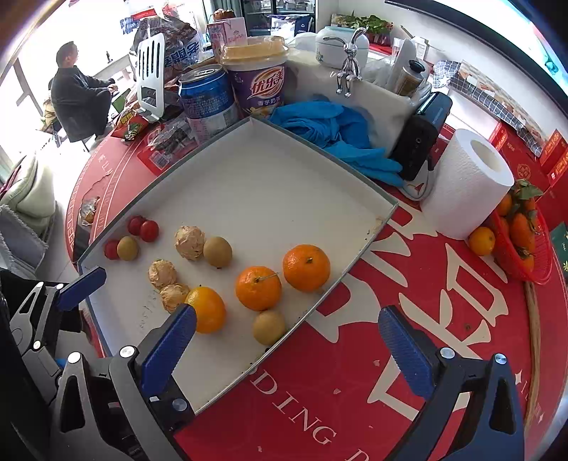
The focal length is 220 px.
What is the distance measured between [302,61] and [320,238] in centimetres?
21.8

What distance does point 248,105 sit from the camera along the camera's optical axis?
8.93 inches

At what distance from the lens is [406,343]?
76 millimetres

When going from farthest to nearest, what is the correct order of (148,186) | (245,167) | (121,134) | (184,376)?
(121,134) → (245,167) → (148,186) → (184,376)

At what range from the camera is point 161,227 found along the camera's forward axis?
21.2 cm

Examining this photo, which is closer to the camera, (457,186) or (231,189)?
(457,186)

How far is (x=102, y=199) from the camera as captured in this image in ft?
0.819

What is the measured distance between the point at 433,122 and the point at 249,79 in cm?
20.0

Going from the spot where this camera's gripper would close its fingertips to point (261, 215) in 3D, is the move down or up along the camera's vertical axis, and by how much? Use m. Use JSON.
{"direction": "up", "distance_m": 0.064}

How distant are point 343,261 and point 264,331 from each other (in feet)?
0.302

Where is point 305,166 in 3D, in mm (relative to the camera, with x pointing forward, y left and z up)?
(236, -22, 86)

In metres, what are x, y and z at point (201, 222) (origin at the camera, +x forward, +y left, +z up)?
(0.213, 0.087, 0.020)

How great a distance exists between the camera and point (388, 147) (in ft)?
0.692

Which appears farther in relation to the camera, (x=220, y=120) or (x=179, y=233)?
(x=220, y=120)

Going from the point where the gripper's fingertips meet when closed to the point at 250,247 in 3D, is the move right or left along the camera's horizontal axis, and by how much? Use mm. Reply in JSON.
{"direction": "left", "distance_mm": 34}

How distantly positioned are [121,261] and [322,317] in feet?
0.725

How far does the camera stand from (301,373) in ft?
0.499

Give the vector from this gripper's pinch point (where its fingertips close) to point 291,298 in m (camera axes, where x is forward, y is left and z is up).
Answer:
(0.049, -0.003, -0.010)

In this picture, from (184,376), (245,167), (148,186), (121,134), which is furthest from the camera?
(121,134)

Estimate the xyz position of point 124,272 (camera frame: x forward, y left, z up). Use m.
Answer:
(0.190, 0.177, -0.033)

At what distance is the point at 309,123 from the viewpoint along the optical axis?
218mm

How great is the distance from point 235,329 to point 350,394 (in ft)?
0.363

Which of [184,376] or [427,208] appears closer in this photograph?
[184,376]

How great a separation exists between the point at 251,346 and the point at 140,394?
12.4 centimetres

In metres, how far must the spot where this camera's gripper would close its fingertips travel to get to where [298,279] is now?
0.034

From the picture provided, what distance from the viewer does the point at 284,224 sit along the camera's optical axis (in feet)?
0.683

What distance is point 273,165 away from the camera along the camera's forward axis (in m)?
0.241
